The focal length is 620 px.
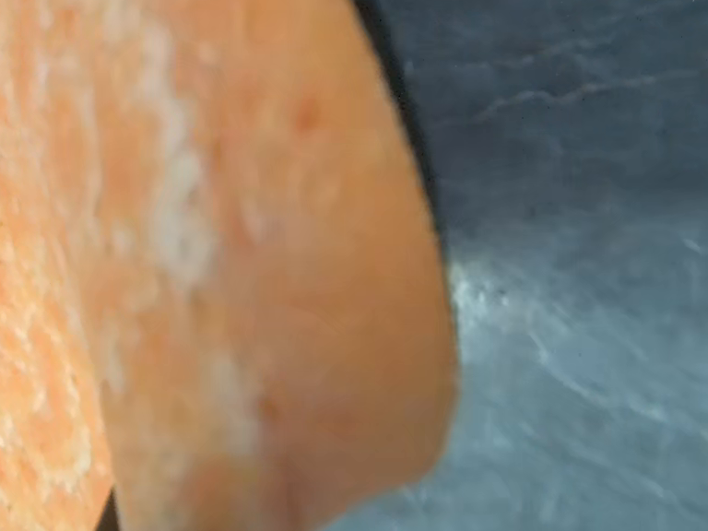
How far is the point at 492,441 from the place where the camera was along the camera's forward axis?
13.9cm

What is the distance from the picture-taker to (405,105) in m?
0.11

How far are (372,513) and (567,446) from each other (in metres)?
0.04

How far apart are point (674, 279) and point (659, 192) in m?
0.01

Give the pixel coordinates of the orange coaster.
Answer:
(50, 107)

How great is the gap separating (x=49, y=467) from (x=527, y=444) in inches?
3.77

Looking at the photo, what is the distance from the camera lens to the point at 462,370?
5.20 inches

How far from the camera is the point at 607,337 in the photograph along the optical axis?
0.12 metres

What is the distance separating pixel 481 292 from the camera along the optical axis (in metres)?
0.12

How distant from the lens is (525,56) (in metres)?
0.10

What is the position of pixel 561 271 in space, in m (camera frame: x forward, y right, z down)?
(0.120, 0.033, 0.000)

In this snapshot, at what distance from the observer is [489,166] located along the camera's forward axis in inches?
4.44

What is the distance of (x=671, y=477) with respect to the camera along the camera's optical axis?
0.14 m

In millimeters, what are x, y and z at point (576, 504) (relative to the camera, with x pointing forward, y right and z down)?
(143, 39, 41)
